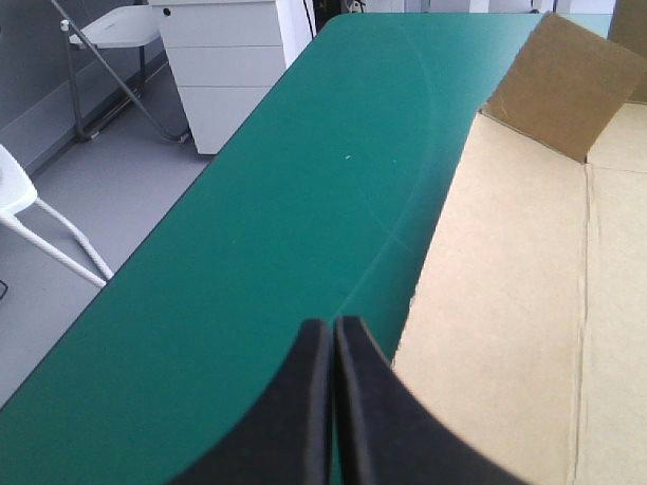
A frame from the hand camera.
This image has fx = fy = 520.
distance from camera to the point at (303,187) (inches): 17.7
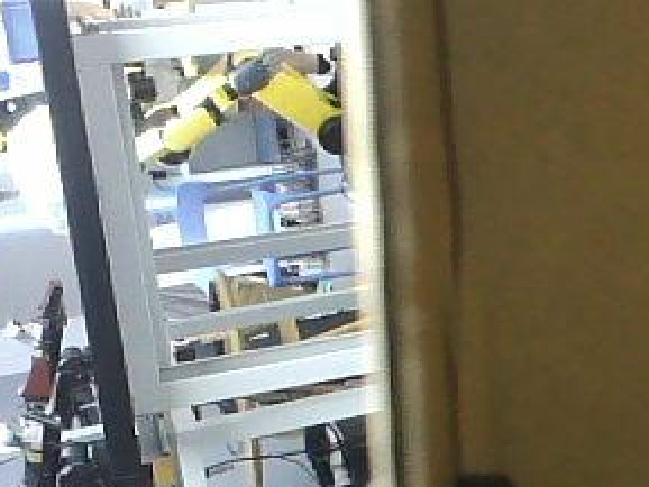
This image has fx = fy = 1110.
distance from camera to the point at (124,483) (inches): 67.2
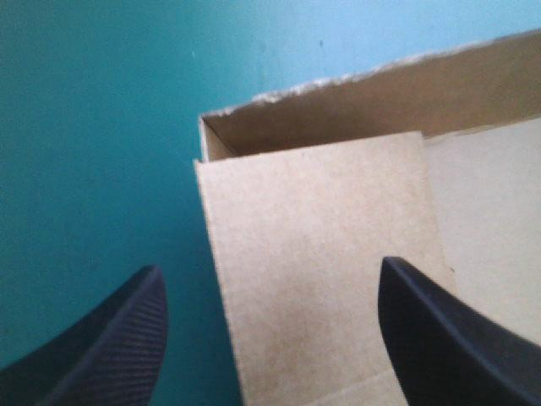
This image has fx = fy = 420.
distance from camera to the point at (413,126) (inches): 8.6
